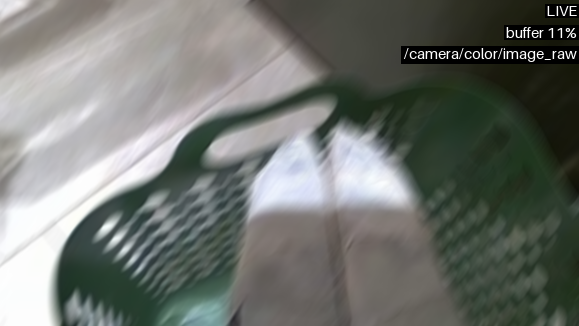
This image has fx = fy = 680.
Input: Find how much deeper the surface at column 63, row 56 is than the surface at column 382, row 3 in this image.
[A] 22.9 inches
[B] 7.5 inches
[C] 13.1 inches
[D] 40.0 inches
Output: B
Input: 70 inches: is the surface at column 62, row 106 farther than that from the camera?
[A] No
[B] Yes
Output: A
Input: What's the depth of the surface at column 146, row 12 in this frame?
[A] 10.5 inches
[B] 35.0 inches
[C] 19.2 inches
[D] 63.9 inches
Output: B
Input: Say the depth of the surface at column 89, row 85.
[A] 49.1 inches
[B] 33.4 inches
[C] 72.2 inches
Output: B
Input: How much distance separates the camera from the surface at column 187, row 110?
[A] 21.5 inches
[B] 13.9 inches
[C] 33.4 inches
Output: C
